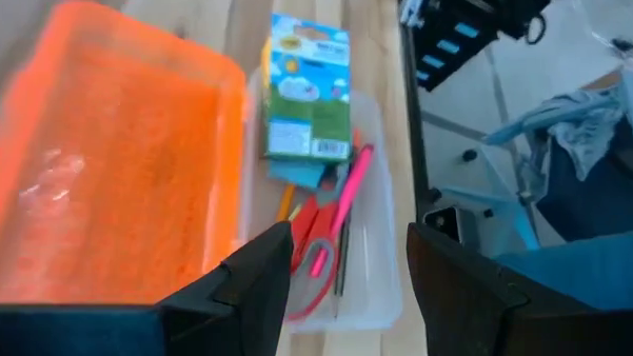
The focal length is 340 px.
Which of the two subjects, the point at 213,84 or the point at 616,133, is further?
the point at 616,133

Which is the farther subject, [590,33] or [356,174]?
[590,33]

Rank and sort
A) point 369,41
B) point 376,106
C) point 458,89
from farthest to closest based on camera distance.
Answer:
point 458,89 → point 369,41 → point 376,106

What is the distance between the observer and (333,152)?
28.0 cm

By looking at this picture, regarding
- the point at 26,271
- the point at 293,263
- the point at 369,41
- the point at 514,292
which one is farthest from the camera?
the point at 369,41

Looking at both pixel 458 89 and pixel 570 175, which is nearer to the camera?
pixel 570 175

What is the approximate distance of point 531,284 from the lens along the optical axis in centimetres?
6.5

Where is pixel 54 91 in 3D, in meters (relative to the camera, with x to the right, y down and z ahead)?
(-0.193, -0.064, 0.254)

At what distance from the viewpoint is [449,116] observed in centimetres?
180.3

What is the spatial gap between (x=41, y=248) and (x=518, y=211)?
1.704 m

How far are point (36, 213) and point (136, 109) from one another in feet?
0.329

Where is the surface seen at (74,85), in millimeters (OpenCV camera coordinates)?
(-183, -70, 261)

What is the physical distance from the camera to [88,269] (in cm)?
22.1

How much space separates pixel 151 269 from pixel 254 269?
0.196 meters

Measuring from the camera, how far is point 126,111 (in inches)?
10.64

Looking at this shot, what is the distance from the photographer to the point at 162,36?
0.308 metres

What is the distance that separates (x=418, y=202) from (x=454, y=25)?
0.409 metres

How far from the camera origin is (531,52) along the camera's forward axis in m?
2.556

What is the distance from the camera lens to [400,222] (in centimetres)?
34.4

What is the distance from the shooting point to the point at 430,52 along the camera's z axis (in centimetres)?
64.9

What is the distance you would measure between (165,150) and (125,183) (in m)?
0.039

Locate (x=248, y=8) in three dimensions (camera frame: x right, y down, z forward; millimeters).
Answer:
(-73, -181, 366)

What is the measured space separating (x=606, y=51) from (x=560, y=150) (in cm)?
312.1
